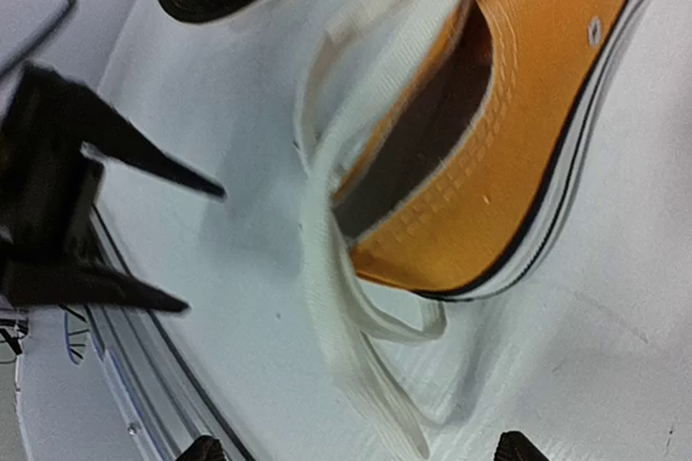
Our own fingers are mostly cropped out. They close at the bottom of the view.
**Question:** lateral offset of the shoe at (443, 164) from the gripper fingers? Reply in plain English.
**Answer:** The arm's lateral step to align the jaws with the shoe at (443, 164) is 0.7 in to the right.

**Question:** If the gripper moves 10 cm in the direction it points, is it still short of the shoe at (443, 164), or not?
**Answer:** nope

